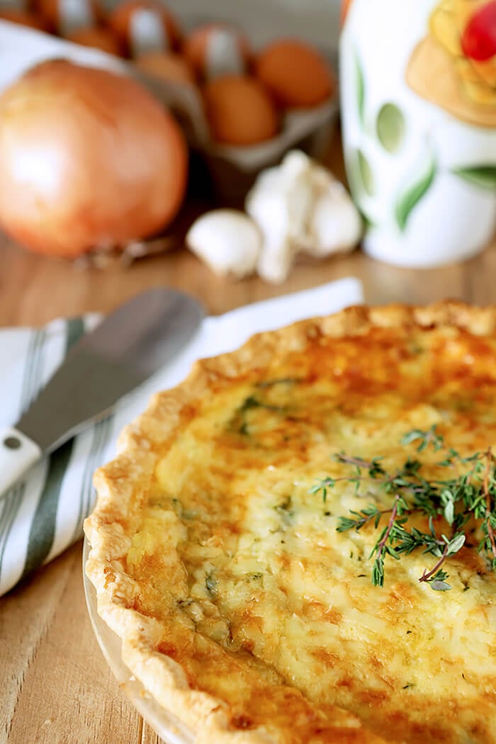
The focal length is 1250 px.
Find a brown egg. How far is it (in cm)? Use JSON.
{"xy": [295, 74], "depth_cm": 71.8}
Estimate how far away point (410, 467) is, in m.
0.504
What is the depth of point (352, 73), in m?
0.617
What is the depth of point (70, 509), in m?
0.524
